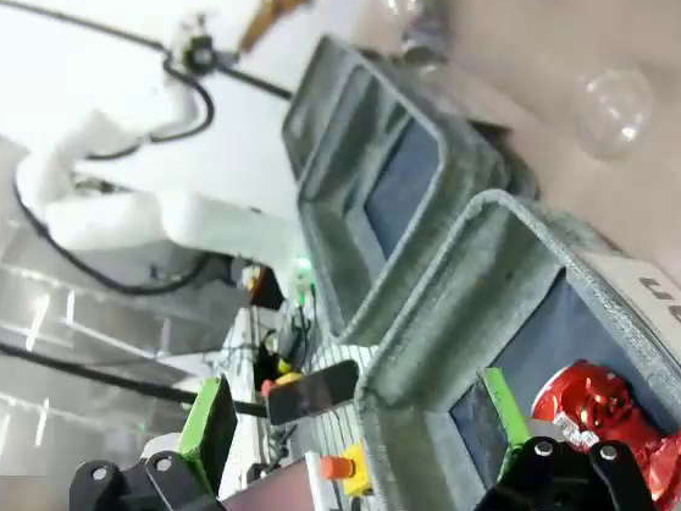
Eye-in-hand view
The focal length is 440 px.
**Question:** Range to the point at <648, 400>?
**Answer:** 20.4 cm.

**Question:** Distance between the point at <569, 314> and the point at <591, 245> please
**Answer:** 7.1 cm.

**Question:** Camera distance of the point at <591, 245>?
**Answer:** 22.7 cm.

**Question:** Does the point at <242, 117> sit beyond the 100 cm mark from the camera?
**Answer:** Yes.

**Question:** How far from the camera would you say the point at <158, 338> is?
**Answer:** 354.4 cm.

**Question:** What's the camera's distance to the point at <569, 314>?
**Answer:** 27.8 cm.

